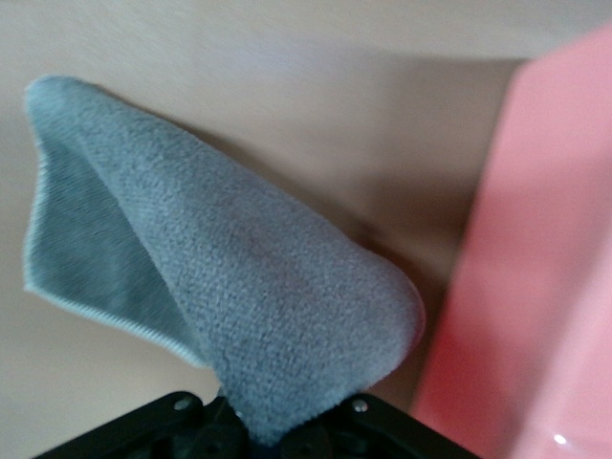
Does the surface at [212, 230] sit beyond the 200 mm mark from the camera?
No.
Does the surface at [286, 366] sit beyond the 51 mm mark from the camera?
Yes.
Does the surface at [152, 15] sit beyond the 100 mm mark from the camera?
Yes.
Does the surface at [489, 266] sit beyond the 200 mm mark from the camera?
No.
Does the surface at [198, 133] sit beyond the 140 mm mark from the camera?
Yes.
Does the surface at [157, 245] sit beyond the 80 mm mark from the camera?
Yes.
